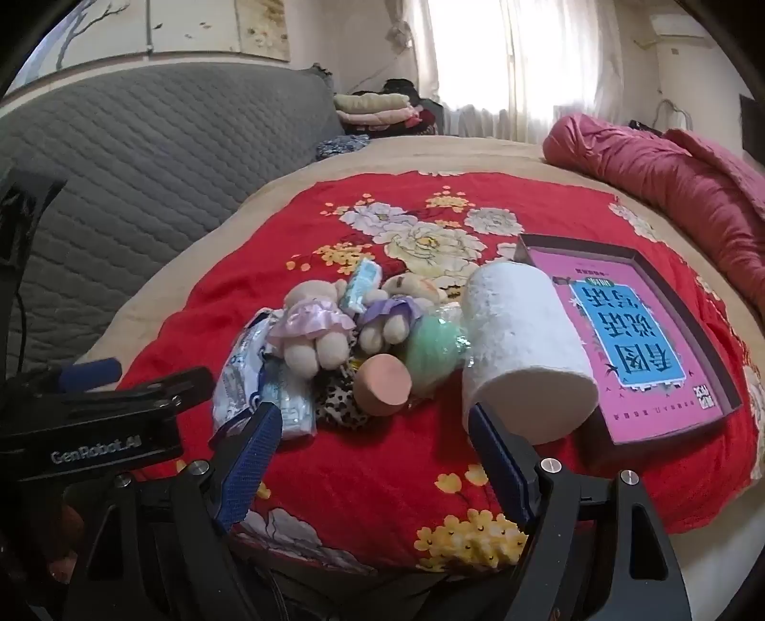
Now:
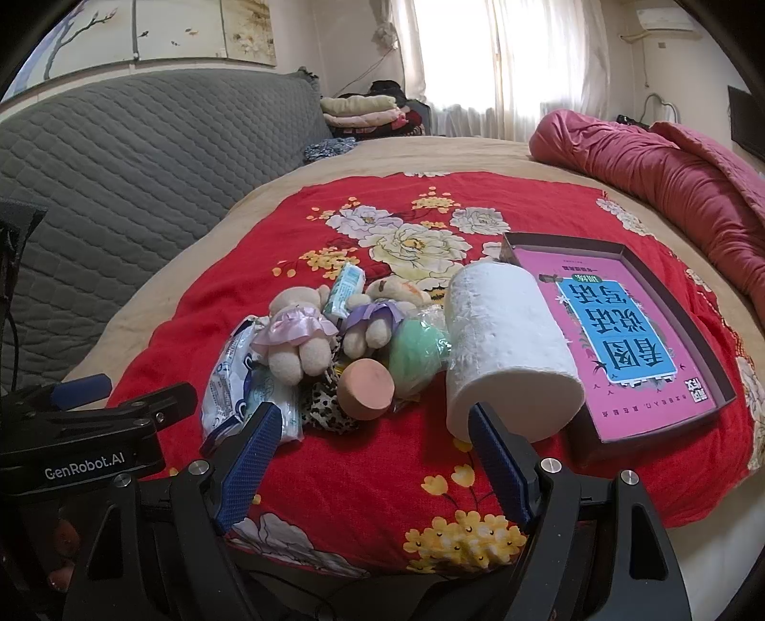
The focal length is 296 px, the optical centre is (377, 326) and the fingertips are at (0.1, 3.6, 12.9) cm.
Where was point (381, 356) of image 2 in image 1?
[398, 352]
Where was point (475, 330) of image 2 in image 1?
[494, 329]
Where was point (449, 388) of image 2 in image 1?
[465, 386]
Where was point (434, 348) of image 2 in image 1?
[453, 346]
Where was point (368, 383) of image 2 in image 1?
[385, 378]
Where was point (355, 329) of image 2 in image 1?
[372, 324]
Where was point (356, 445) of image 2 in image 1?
[370, 441]
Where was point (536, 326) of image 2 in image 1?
[554, 326]
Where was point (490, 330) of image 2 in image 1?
[509, 329]
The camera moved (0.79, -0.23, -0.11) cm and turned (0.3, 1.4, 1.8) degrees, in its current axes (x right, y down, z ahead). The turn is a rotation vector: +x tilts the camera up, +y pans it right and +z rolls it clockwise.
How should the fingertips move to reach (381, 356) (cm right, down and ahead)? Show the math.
In image 1: (398, 352)
Lens distortion: small
Without the rotation = (398, 352) rotated by (-0.3, -1.4, -1.8) degrees = (392, 353)
Parallax in x = 392 - 381 = 11 px
Pixels from centre = 392 - 377 = 15 px
Depth = (focal length × move right - pixels from centre × move ahead) / parallax = (296 × 0.79 - 15 × (-0.11)) / 11 = (233.84 - (-1.65)) / 11 = 235.49 / 11 = 21.4 cm
Right of the camera = (x - centre x) × depth / focal length = (381 - 377) × 21.4 / 296 = 0.3 cm
Down from the camera = (y - centre y) × depth / focal length = (356 - 326) × 21.4 / 296 = 2.2 cm
Offset = (right, down, depth) - fingertips = (0.3, 2.2, 21.4) - (0.1, 3.6, 12.9) = (0.2, -1.4, 8.5) cm
Would the fingertips close on that exact spot? no
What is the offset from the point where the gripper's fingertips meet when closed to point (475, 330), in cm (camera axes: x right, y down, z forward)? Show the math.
In image 1: (494, 329)
Lens distortion: too large to triangulate
Estimated depth ≈ 18.0 cm
Right of the camera ≈ 6.2 cm
Down from the camera ≈ 0.3 cm
Offset = (right, down, depth) - fingertips = (6.2, 0.3, 18.0) - (0.1, 3.6, 12.9) = (6.1, -3.3, 5.1) cm
Would the fingertips close on that exact spot? no
